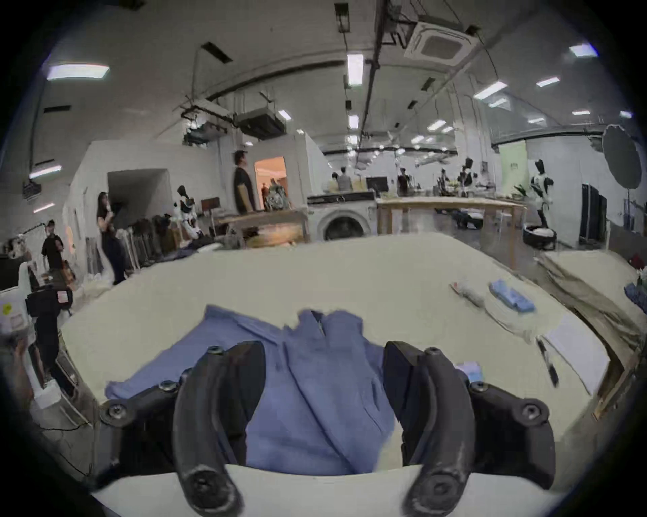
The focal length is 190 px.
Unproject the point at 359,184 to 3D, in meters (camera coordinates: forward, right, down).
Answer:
(7.686, 1.535, -3.158)

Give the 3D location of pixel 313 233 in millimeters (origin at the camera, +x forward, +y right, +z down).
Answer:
(1685, -87, -227)

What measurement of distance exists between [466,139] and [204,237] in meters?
8.037

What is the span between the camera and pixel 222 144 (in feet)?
17.347

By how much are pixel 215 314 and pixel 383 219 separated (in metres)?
1.503

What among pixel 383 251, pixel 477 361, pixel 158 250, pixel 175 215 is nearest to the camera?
pixel 477 361

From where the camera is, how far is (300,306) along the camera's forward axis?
52.0 cm

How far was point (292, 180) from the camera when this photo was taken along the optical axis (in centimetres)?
626.6

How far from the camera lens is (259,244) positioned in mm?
1922

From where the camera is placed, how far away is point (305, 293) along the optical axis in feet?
1.928

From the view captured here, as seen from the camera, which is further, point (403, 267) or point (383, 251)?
point (383, 251)

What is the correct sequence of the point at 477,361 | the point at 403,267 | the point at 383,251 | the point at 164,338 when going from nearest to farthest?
the point at 477,361
the point at 164,338
the point at 403,267
the point at 383,251

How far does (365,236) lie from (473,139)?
6326 millimetres

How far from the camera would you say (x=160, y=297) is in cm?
60.0

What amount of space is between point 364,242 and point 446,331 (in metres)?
0.757

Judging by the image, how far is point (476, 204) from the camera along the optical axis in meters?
1.373

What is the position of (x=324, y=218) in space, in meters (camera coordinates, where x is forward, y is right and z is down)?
(1.623, 0.003, -0.348)

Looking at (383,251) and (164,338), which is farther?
(383,251)

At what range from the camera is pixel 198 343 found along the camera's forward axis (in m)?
0.377

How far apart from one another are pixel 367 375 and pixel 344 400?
57 millimetres

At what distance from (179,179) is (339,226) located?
529.7 centimetres

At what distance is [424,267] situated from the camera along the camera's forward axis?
647 millimetres

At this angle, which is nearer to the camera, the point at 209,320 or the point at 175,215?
the point at 209,320
